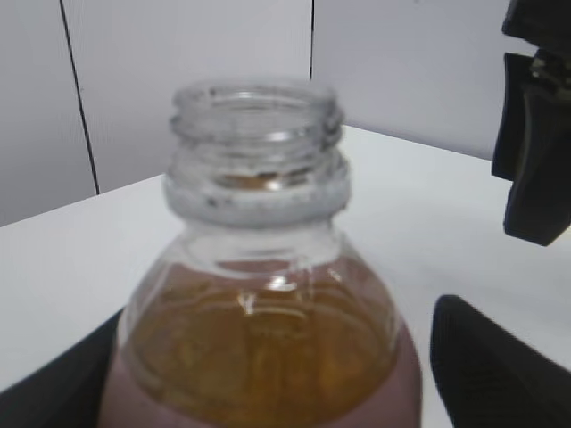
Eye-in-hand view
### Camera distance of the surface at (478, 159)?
55.7 centimetres

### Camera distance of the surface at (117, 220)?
42.5 centimetres

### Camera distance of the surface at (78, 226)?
41.1 centimetres

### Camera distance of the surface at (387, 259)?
35.6 centimetres

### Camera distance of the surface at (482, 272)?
34.2 centimetres

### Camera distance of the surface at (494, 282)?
33.0 centimetres

